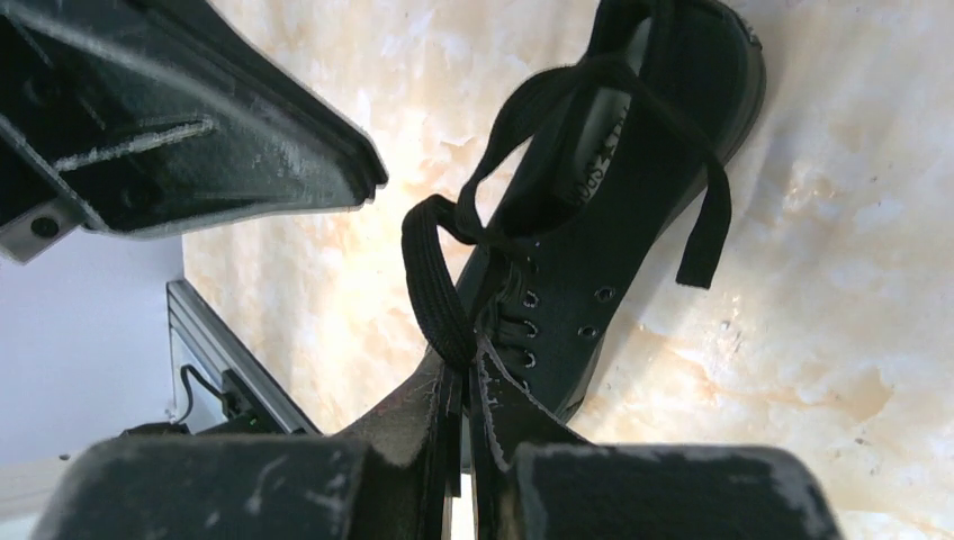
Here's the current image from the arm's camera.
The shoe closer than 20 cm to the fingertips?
Yes.
